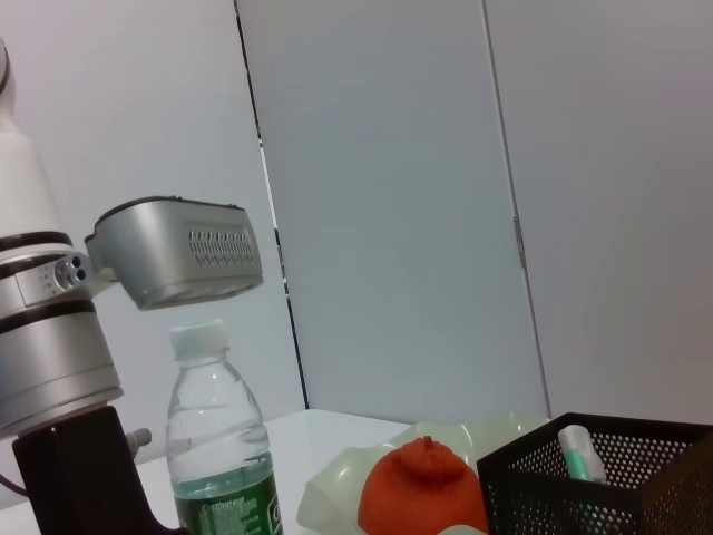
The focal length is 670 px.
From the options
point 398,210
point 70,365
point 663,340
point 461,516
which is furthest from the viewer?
point 398,210

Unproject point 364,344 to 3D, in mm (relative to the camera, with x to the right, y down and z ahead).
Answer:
(1, 91, 804)

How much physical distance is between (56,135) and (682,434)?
71.2 centimetres

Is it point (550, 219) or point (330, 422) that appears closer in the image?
point (550, 219)

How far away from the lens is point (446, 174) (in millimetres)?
662

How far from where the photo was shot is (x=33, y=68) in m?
0.758

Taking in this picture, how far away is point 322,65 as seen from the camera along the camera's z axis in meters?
0.782

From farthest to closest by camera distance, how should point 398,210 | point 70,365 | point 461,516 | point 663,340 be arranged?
point 398,210
point 663,340
point 461,516
point 70,365

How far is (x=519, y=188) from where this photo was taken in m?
0.598

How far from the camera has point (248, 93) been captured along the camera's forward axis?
35.48 inches

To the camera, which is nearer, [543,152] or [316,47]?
[543,152]

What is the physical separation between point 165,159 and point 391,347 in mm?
361

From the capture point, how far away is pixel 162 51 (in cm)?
84.0

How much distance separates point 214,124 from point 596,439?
0.682 m

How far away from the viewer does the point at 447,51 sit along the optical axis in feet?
2.088

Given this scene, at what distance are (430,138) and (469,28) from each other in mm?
109

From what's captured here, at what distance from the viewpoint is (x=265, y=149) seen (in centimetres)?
90.1

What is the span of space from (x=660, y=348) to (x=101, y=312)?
59.2 cm

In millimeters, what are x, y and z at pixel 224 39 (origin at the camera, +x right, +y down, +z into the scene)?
(-182, -299, 887)

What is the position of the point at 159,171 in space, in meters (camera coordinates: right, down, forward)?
(-0.250, -0.119, 0.829)

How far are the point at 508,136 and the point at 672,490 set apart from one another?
40.0 centimetres

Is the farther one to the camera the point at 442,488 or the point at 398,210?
the point at 398,210

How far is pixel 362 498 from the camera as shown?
0.449 metres
